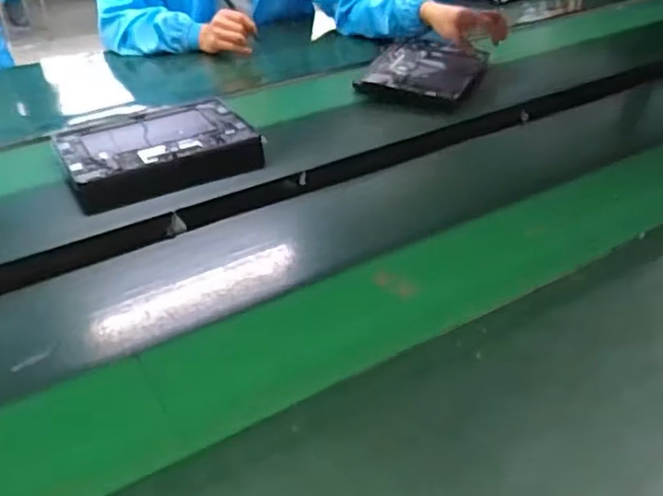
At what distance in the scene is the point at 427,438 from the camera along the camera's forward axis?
52.1 cm

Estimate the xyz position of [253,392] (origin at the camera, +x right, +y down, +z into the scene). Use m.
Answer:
(-0.066, 0.123, 0.545)

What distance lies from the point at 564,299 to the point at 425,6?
73.1 cm

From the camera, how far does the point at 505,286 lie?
2.059 feet

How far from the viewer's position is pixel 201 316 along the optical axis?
0.640m

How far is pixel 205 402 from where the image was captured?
0.541 m

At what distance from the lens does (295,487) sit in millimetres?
475

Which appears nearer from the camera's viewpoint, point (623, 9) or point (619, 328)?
point (619, 328)

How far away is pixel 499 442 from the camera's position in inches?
20.42

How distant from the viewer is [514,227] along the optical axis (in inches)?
28.85

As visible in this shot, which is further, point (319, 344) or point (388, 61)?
point (388, 61)

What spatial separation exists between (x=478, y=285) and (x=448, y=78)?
54.8cm

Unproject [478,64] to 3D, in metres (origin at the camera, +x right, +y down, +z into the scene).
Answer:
(0.263, -0.329, 1.150)

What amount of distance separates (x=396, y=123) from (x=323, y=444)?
0.625 meters

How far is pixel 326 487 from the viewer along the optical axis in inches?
18.84

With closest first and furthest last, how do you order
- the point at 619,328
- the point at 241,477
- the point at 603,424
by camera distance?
1. the point at 241,477
2. the point at 603,424
3. the point at 619,328

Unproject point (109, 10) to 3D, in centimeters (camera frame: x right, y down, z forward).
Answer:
(-45.2, -48.4, 130.9)

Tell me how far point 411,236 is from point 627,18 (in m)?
0.986

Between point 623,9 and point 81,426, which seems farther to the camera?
point 623,9

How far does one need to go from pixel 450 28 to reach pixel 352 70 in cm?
19.1

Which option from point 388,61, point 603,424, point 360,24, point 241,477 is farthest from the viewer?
point 360,24

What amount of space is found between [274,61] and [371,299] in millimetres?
961

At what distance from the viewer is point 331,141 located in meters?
0.980
